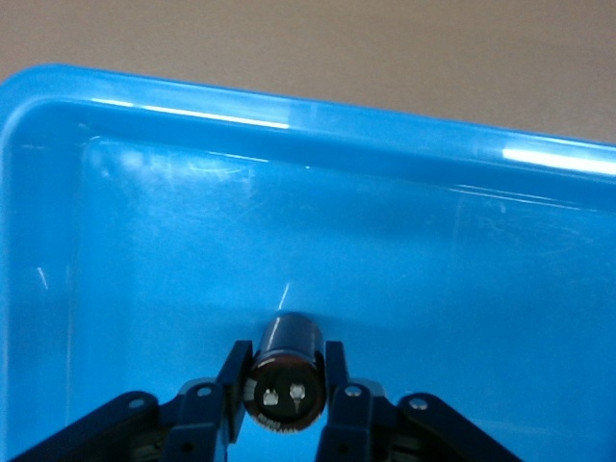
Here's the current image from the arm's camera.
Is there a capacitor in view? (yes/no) yes
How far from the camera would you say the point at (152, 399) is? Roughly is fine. 4 inches
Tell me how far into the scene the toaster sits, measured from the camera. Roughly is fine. toaster not found
